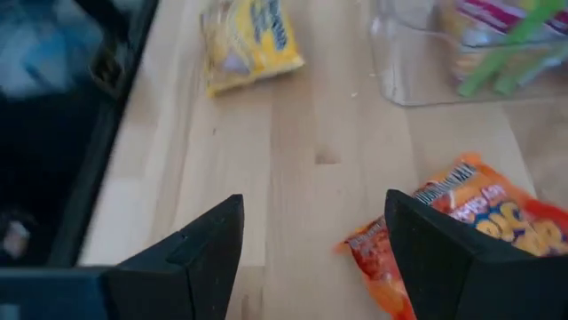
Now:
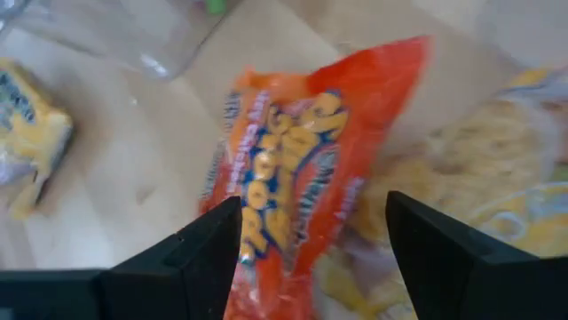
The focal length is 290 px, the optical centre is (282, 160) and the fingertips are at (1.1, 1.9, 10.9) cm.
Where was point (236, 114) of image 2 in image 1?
[464, 179]
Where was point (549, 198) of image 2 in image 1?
out of view
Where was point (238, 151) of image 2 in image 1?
[463, 205]
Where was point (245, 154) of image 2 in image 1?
[470, 212]
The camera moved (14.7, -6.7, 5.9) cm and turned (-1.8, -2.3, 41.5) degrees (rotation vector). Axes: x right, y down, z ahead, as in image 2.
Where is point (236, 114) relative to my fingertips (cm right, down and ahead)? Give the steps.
Match in image 1: (464, 179)
Lens distortion: small
Without the rotation = (464, 179) rotated by (1.8, 2.3, -41.5) degrees = (443, 38)
Shift in x = 443 - 236 = 207 px
Pixels from centre = 443 - 282 = 161 px
Depth = (focal length · move right - pixels from centre · move ahead) / shift = (290 · 14.7 - 161 · 5.9) / 207 = (4263 - 949.9) / 207 = 3313.1 / 207 = 16.0 cm
Right of the camera = (x - centre x) · depth / focal length = (236 - 282) · 16.0 / 290 = -2.5 cm
Down from the camera = (y - centre y) · depth / focal length = (114 - 160) · 16.0 / 290 = -2.5 cm
From the fingertips = (right, down, depth) - fingertips = (-2.5, -2.5, 16.0) - (1.1, 1.9, 10.9) = (-3.6, -4.4, 5.1) cm
Between the fingers? no
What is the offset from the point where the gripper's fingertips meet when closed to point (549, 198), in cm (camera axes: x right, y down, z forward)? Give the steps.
Match in image 1: out of view, so can't triangulate
Estimated depth ≈ 11.6 cm
Right of the camera = (x - centre x) · depth / focal length = (549 - 282) · 11.6 / 290 = 10.7 cm
Down from the camera = (y - centre y) · depth / focal length = (198 - 160) · 11.6 / 290 = 1.5 cm
From the fingertips = (right, down, depth) - fingertips = (10.7, 1.5, 11.6) - (1.1, 1.9, 10.9) = (9.6, -0.4, 0.7) cm
Between the fingers? no
